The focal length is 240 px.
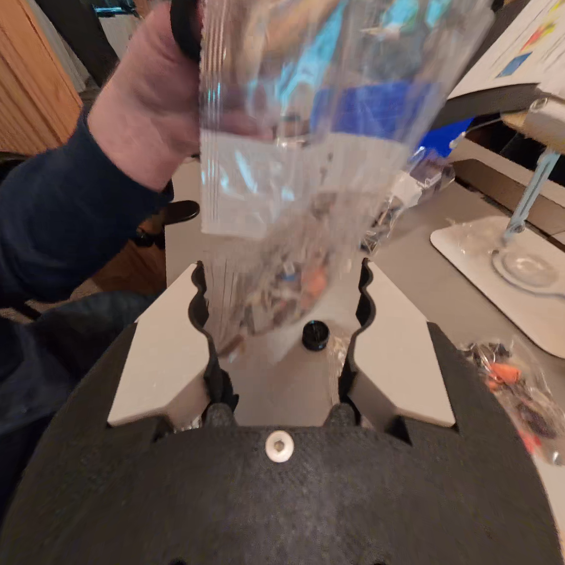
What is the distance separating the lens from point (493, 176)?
0.501 m

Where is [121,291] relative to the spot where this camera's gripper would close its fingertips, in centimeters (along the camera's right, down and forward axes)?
(-32.3, 3.3, 32.4)

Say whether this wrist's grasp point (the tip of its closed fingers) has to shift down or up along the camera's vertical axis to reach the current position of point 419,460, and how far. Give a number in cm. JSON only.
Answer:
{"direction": "down", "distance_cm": 5.1}

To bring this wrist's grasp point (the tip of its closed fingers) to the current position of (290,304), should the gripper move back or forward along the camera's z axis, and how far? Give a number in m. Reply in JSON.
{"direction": "forward", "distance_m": 0.020}

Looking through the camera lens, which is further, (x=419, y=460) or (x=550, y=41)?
(x=550, y=41)

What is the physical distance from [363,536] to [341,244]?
13.3 cm

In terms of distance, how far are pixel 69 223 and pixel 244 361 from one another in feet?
0.719

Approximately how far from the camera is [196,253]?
381 millimetres

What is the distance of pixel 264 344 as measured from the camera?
0.282m

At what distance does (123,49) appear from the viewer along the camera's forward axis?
403.7cm

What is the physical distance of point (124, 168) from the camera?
8.13 inches

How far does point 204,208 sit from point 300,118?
0.060 meters

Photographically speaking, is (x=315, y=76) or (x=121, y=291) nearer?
(x=315, y=76)

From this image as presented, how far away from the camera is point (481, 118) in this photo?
69.0cm

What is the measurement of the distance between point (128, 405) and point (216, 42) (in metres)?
0.122

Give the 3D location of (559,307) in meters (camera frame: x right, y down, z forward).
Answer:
(0.349, 0.032, 0.299)

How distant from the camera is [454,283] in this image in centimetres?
33.0

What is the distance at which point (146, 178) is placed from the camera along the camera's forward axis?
21.8 cm

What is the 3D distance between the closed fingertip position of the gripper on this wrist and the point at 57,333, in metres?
0.419

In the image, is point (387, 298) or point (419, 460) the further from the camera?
point (387, 298)

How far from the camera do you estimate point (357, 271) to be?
34.8 cm

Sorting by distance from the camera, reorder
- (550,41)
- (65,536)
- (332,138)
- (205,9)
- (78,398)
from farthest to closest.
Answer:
(550,41) → (332,138) → (205,9) → (78,398) → (65,536)

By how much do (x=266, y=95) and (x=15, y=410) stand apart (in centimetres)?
32.5

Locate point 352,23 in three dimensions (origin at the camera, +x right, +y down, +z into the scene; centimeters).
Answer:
(2.5, -9.4, 8.6)

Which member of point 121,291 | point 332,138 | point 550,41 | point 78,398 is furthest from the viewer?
point 121,291

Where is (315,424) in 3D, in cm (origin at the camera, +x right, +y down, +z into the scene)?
(3.2, 13.7, 22.9)

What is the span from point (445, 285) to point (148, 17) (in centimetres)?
39.4
